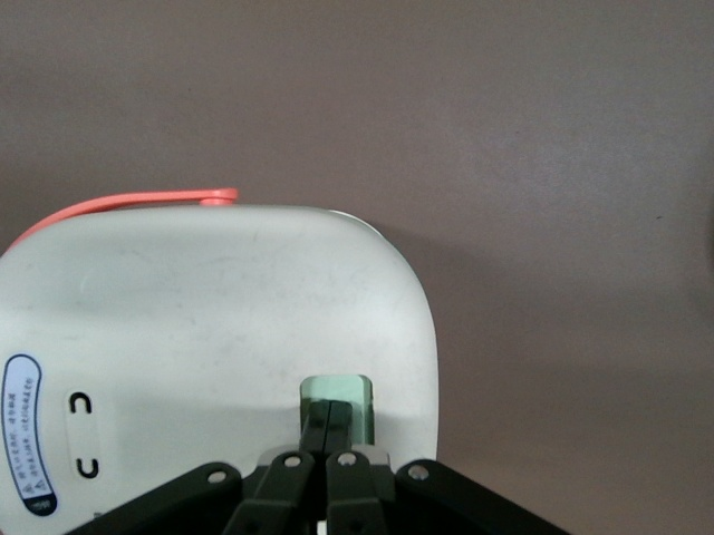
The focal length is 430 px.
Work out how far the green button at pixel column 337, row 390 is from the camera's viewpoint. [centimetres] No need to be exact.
15

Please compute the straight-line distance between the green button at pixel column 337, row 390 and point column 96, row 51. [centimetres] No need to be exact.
31

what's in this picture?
a black gripper reaches over a rounded white plastic object with a pale green piece, a label and a coral-red strap or handle, all on a brownish-grey surface.

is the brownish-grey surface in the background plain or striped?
plain

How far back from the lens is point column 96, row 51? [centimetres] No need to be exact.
31

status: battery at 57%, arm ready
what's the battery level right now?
57%

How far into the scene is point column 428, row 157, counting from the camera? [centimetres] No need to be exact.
31

